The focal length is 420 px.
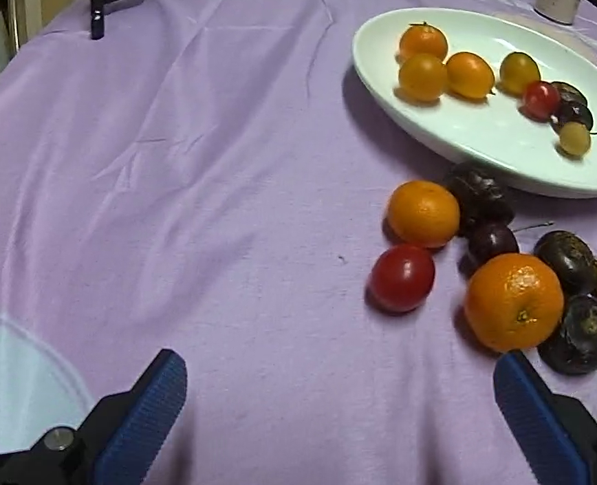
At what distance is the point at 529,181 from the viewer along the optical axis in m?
0.21

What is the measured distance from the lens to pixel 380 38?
12.54 inches

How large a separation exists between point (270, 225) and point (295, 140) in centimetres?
7.2

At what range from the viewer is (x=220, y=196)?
23.5cm

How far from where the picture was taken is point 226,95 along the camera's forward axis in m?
0.30

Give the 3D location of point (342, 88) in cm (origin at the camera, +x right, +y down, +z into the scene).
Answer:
(3.2, -11.8, 30.6)

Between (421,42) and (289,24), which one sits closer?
(421,42)

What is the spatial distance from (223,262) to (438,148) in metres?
0.14

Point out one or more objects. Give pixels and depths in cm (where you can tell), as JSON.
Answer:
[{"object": "big mandarin", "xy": [514, 302], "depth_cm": 15.5}, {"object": "bench", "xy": [235, 212], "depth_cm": 22.8}, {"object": "white plate", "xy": [476, 144]}]

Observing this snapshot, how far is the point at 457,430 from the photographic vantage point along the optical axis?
15.6cm

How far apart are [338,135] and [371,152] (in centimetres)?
2.5

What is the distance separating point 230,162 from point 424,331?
0.15 m

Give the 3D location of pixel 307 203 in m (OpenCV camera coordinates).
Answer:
(0.005, -0.021, 0.233)

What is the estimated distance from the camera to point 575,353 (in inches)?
6.25

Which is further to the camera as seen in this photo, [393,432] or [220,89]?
[220,89]

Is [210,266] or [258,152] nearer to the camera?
[210,266]

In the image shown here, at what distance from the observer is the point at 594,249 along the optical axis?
0.21m

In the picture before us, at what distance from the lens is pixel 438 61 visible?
0.889 ft
